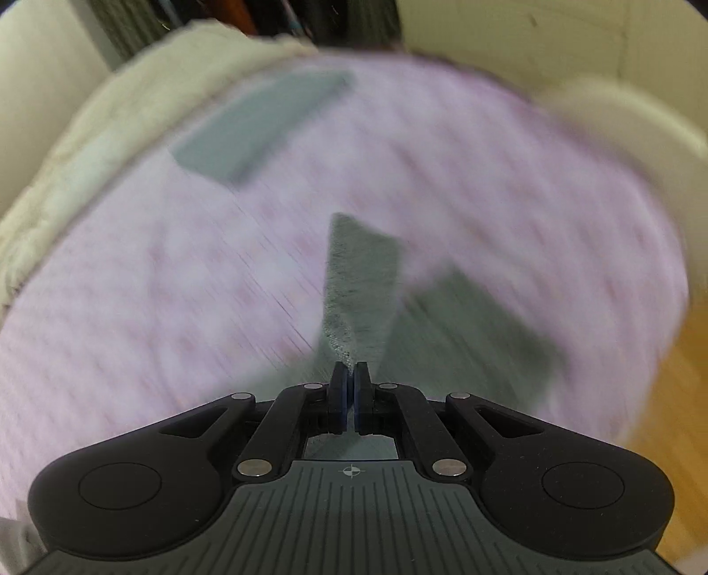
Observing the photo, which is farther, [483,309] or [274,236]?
[274,236]

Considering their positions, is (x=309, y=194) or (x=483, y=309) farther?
(x=309, y=194)

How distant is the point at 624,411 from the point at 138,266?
0.592 meters

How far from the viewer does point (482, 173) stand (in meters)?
0.331

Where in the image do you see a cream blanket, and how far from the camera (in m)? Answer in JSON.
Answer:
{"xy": [102, 132], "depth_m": 0.620}

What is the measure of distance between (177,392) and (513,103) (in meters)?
0.577

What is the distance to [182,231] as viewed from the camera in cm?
41.7

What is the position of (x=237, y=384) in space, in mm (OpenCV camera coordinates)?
(-104, 78, 279)

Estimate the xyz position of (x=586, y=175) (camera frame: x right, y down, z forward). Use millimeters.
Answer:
(271, -141, 289)

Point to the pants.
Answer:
(358, 269)

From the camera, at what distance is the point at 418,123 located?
1.339 ft

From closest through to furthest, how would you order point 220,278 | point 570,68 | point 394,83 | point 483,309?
point 483,309 → point 220,278 → point 394,83 → point 570,68

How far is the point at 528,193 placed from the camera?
301 millimetres

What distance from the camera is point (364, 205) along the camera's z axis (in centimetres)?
34.8

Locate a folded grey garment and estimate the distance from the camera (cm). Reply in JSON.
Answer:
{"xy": [262, 128], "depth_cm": 48.8}

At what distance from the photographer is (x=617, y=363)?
0.649 feet

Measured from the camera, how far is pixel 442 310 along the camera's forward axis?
264 millimetres

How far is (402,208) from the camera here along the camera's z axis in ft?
1.091

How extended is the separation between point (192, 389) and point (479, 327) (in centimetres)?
26.8

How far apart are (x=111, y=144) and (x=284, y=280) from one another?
690 mm
